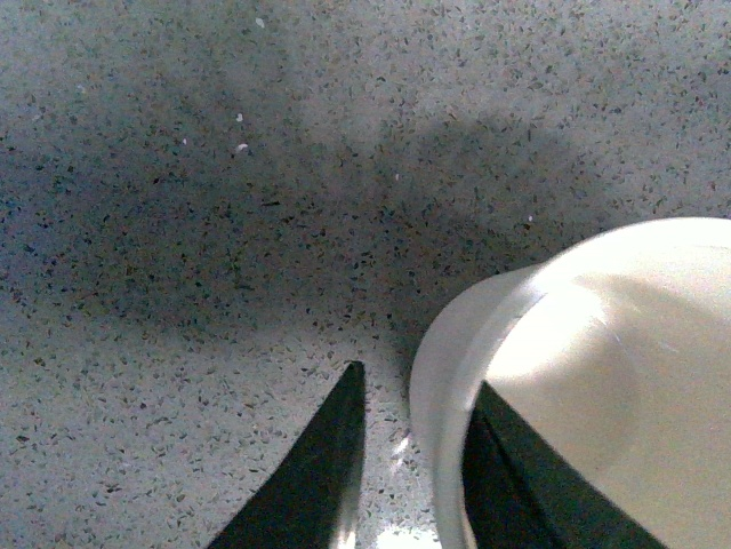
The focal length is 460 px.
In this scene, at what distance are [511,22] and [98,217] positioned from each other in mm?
169

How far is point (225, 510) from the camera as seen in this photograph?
160 millimetres

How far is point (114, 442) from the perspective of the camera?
6.28 inches

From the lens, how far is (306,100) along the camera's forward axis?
0.166 metres

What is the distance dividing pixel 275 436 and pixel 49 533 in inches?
3.37

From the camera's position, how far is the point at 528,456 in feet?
0.232

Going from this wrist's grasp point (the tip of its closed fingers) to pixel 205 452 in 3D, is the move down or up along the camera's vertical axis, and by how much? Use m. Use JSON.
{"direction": "down", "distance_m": 0.039}

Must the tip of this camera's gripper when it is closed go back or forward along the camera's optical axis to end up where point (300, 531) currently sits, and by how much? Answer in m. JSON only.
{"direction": "back", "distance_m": 0.044}

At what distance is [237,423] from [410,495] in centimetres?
6.7

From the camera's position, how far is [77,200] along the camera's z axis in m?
0.162

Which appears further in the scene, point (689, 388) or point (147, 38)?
point (147, 38)

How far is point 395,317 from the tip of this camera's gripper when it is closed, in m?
0.062

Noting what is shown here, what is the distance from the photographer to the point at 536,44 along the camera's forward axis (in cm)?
17.0

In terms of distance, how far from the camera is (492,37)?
0.170m

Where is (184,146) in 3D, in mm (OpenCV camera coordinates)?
(-65, -48, 164)

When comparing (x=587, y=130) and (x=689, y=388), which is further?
(x=587, y=130)

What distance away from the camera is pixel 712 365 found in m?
0.135

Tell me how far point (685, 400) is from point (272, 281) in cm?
14.4

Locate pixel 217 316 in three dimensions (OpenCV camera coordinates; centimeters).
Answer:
(-5.2, 1.2, 16.2)

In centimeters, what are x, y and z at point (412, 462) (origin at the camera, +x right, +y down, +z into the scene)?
(1.7, 6.4, 16.2)

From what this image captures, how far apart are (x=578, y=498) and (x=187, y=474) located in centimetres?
13.9

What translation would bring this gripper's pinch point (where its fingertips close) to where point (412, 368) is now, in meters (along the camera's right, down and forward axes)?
(0.008, 0.010, 0.060)

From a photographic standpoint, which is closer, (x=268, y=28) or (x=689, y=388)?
(x=689, y=388)

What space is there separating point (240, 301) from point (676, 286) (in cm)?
13.6

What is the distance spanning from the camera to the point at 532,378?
163 millimetres
